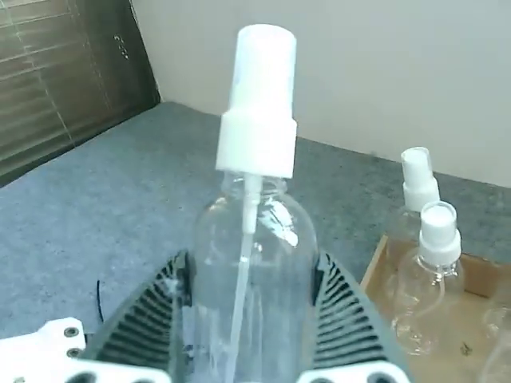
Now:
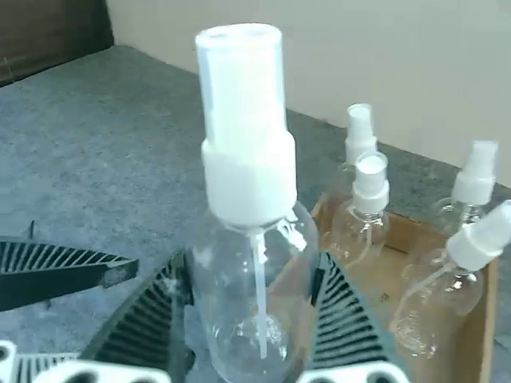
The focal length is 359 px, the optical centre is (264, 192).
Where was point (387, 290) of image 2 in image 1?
[468, 341]
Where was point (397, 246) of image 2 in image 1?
[471, 289]
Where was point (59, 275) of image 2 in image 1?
hidden
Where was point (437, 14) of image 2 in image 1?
[484, 39]
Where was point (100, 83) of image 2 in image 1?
[151, 139]
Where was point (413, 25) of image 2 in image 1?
[458, 53]
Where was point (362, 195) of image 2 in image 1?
[432, 248]
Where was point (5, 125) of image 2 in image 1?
[69, 188]
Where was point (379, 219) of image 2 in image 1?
[453, 270]
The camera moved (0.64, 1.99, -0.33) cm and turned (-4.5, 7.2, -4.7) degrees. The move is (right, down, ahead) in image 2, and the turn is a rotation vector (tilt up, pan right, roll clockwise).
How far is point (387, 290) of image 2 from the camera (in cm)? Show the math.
Same point in image 1: (468, 341)
Lens distortion: small
Without the rotation = (468, 341) rotated by (4.5, -7.2, 4.7) degrees = (397, 314)
Parallax in y = 314 - 290 = 24 px
Pixels from centre = 314 - 192 = 122 px
Depth = (focal length × move down - pixels from centre × move ahead) / parallax = (359 × 1.99 - 122 × (-0.33)) / 24 = (714.41 - (-40.26)) / 24 = 754.67 / 24 = 31.4 cm
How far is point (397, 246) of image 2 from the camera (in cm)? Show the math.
Same point in image 1: (471, 289)
Lens distortion: small
Without the rotation = (471, 289) rotated by (4.5, -7.2, 4.7) degrees = (405, 268)
Parallax in y = 268 - 246 = 22 px
Pixels from centre = 268 - 192 = 76 px
Depth = (focal length × move down - pixels from centre × move ahead) / parallax = (359 × 1.99 - 76 × (-0.33)) / 22 = (714.41 - (-25.08)) / 22 = 739.49 / 22 = 33.6 cm
